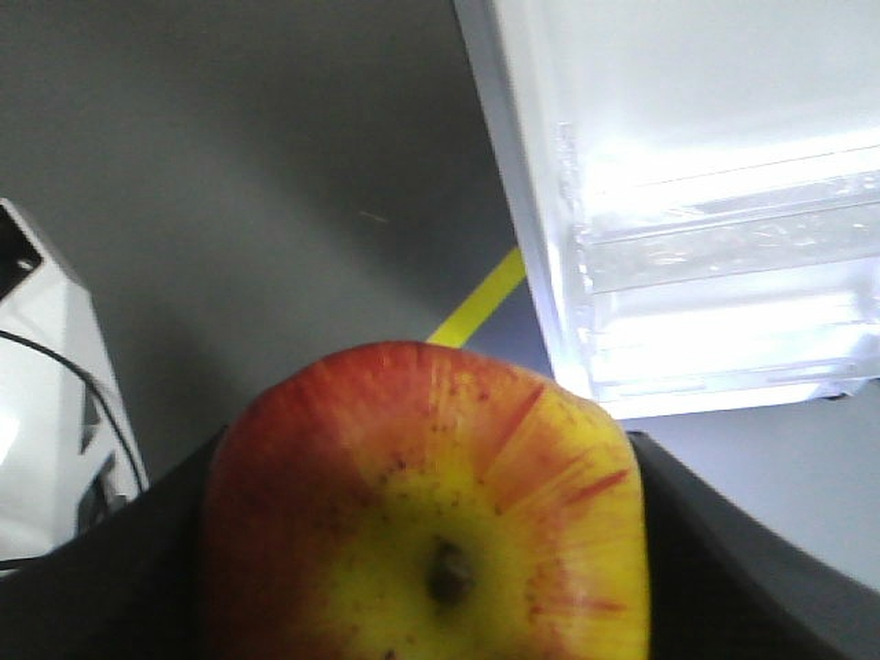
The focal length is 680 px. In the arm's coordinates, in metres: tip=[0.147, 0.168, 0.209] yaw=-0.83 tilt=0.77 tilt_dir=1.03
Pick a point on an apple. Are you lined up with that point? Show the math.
Apple: at (426, 481)
Where the gripper would land if lowered straight down: (436, 478)
Error right in the picture ≈ 0.008 m
Error up in the picture ≈ -0.005 m
Picture right, in the arm's axes = (cos(yaw), sin(yaw)) = (cos(-0.83), sin(-0.83)) = (0.675, -0.738)
Picture up, in the arm's axes = (-sin(yaw), cos(yaw)) = (0.738, 0.675)
Move = error right · picture right + error up · picture up = 0.008 · (0.675, -0.738) + (-0.005) · (0.738, 0.675) = (0.002, -0.009) m
Goal = tip + move = (0.147, 0.168) + (0.002, -0.009) = (0.149, 0.159) m
Distance to move = √(0.002² + (-0.009)²) = 0.009 m
Lined up (within 0.02 m)? 0.009 < 0.02, so yes
